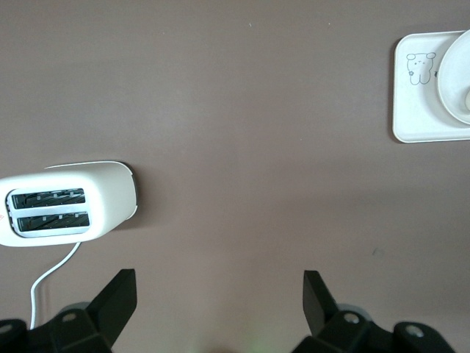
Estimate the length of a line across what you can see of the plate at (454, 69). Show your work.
Real size ≈ 15.0 cm
Opposite edges: (453, 42), (453, 117)
Size in pixels = 117 − 42 = 75 px
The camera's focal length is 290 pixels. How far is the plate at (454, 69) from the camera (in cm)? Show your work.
Depth = focal length × real size / size in pixels = 290 × 15.0 / 75 = 58.0 cm
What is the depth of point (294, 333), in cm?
69.1
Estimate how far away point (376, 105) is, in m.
0.61
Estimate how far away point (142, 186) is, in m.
0.64
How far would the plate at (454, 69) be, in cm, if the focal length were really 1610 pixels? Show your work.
Depth = focal length × real size / size in pixels = 1610 × 15.0 / 75 = 322.0 cm
